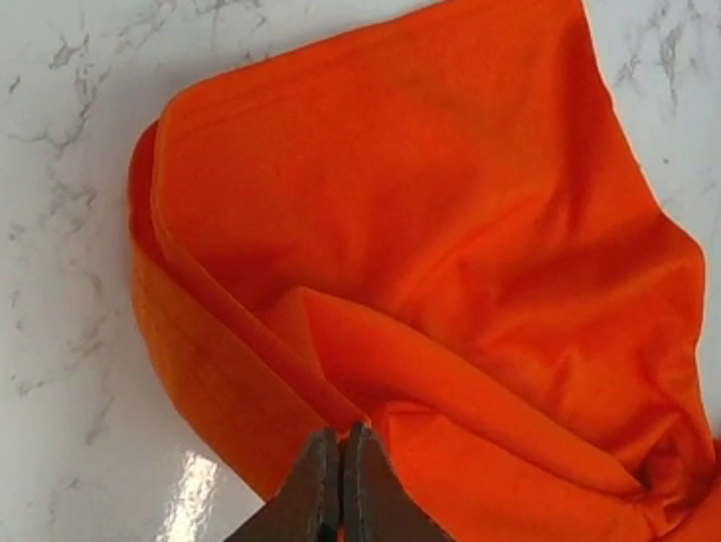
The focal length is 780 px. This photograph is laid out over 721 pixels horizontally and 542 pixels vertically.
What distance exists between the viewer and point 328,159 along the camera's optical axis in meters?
0.348

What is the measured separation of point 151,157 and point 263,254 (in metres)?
0.060

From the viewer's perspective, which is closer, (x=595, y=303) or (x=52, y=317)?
(x=52, y=317)

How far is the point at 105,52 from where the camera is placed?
0.309 metres

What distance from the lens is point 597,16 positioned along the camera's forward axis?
1.413ft

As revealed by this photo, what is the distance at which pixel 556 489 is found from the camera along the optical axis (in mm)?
375

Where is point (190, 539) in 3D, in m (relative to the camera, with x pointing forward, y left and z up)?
(0.315, 0.071, -0.112)

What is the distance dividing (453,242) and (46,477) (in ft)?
0.677

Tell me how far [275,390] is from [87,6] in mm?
187

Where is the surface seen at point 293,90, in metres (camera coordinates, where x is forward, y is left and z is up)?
(0.338, 0.029, 0.076)

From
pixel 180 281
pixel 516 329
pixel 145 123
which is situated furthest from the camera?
pixel 516 329

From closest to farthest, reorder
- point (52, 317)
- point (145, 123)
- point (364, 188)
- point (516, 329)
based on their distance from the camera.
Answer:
1. point (52, 317)
2. point (145, 123)
3. point (364, 188)
4. point (516, 329)

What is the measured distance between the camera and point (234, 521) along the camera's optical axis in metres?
0.325

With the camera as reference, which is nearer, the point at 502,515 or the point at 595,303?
the point at 502,515

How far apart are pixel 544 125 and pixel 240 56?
16.1 centimetres

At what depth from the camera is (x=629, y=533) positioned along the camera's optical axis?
0.393 meters

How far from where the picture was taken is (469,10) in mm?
386

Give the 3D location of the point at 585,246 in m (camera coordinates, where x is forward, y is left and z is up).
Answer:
(0.404, -0.116, 0.012)

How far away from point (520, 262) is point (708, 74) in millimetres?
185

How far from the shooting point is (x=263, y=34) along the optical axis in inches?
13.40

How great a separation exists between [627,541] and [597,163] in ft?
0.646

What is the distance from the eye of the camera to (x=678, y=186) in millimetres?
458

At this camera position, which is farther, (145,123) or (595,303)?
(595,303)
